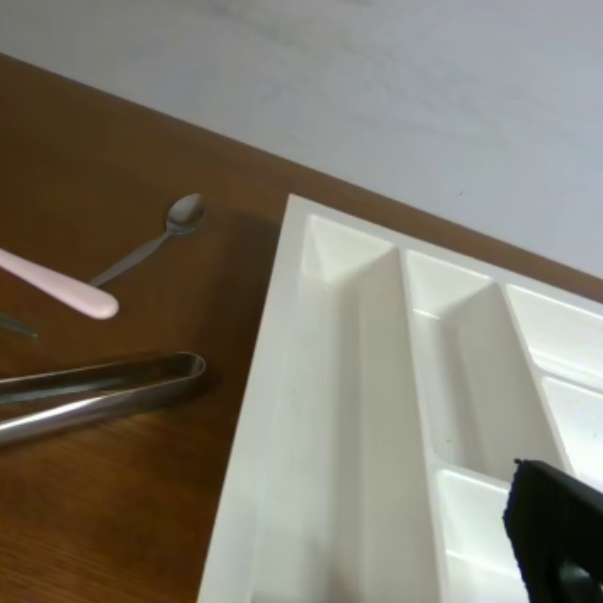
L/R of the spoon at (187, 211) w.r.t. gripper: left
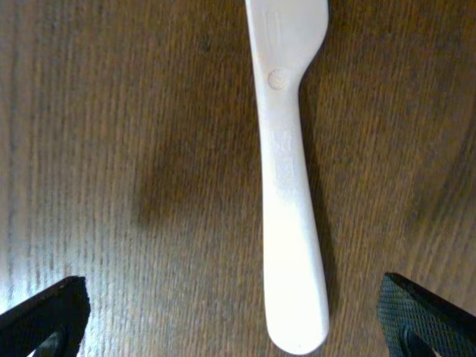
L/R of the white plastic utensil w.r.t. gripper: right
